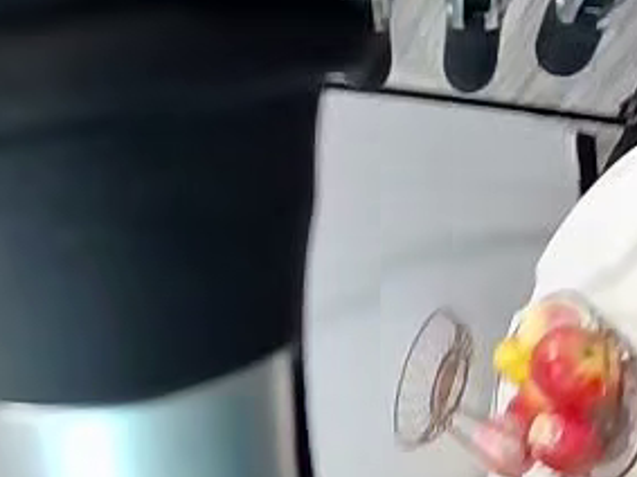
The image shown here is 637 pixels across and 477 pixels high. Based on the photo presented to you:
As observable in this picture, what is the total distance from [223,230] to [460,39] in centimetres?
13.4

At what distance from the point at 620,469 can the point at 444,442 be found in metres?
0.357

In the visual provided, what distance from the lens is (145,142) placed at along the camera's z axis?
5.2 cm

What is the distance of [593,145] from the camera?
4.945 ft

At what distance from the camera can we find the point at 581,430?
26.39 inches

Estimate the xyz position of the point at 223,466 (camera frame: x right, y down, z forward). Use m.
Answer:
(-0.008, 0.020, 0.061)

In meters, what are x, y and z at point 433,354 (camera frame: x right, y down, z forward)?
(0.186, 0.189, 1.107)

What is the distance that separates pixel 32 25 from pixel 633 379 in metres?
0.775

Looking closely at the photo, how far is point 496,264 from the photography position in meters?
1.268

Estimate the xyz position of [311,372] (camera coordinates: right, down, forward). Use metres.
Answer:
(-0.011, 0.203, 1.035)

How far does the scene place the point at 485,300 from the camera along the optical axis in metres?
1.209

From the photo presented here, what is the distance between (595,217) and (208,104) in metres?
0.914

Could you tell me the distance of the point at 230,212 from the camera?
5.7cm

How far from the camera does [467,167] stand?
1.420 metres

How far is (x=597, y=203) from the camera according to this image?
888 mm

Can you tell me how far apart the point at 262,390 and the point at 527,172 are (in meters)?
1.476

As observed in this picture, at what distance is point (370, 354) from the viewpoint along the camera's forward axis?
108.2 centimetres

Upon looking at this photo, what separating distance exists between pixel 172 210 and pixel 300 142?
0.013m
